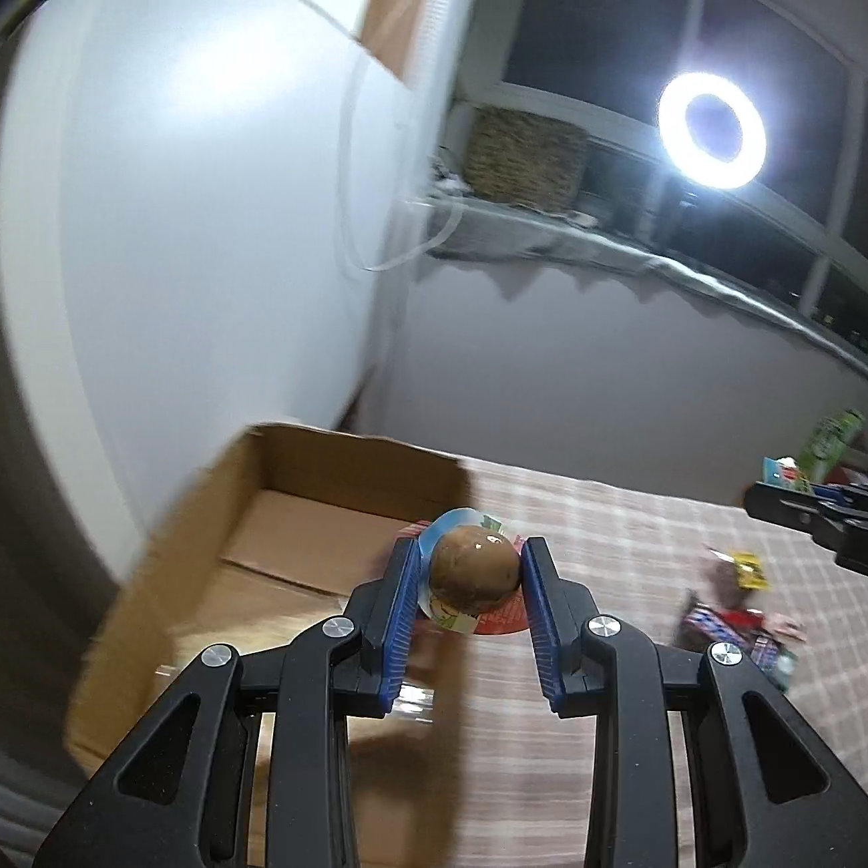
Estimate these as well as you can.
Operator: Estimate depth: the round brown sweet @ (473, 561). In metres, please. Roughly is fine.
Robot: Maybe 0.11 metres.
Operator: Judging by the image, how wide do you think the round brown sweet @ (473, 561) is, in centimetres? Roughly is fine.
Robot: Around 3 centimetres across.
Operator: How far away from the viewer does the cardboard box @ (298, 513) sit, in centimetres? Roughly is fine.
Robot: Depth: 28 centimetres.
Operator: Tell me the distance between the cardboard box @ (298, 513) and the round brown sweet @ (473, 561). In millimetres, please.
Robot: approx 212 millimetres
